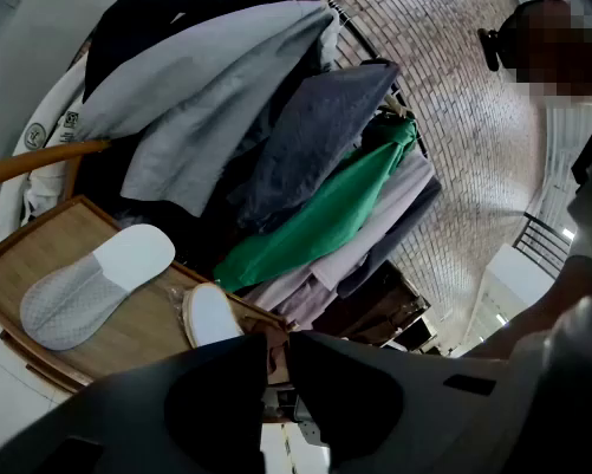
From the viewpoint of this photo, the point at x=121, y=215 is 483 mm away.
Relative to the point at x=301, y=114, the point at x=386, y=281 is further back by 437 mm.
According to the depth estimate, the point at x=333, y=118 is 312 mm from the camera.
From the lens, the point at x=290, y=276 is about 661 mm away.
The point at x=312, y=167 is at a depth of 328 mm.
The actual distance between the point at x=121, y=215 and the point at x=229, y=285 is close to 502 mm.
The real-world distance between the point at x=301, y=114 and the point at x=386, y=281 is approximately 733 mm.
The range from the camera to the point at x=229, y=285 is 514 mm.
